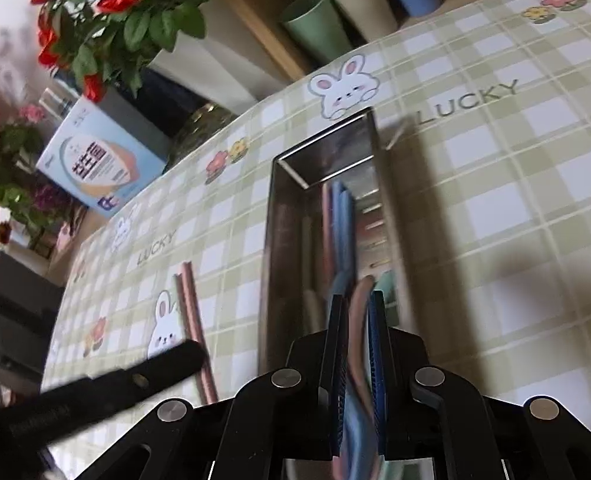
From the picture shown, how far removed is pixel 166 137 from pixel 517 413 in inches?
30.22

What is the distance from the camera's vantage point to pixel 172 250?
43.2 centimetres

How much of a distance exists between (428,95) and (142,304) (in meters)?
0.390

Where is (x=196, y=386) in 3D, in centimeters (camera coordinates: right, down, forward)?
(-8.8, 12.4, 28.7)

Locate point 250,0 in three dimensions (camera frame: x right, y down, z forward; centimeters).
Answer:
(-6.5, -28.3, 36.7)

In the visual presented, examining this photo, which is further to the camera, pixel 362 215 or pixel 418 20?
pixel 418 20

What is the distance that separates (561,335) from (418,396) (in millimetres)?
122

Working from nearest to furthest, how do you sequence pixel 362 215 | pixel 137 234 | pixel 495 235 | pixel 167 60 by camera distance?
pixel 495 235 < pixel 362 215 < pixel 167 60 < pixel 137 234

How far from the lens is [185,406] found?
7.3 centimetres

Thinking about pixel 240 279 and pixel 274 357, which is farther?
pixel 240 279

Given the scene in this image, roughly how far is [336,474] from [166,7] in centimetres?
45.1

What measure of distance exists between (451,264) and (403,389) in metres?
0.142

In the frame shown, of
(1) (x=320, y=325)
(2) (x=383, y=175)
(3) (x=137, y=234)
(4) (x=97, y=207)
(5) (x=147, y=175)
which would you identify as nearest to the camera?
(2) (x=383, y=175)

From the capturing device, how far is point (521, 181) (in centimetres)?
19.4

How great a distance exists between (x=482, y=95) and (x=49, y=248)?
60.74 inches

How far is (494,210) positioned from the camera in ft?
0.649

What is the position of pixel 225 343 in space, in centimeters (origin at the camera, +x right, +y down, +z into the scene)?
(-5.9, 8.4, 29.0)

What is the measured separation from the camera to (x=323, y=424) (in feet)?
0.228

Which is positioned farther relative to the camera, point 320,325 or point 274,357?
point 320,325

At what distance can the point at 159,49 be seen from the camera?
0.411m

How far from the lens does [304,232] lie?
0.946 ft

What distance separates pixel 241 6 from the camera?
356mm

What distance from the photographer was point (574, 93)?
19.2 centimetres
